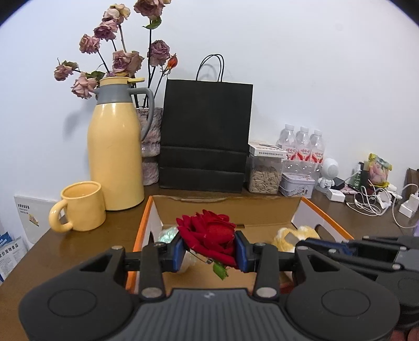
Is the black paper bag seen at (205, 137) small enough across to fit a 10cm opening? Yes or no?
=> no
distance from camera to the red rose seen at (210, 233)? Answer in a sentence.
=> It's roughly 12.7cm from the lens.
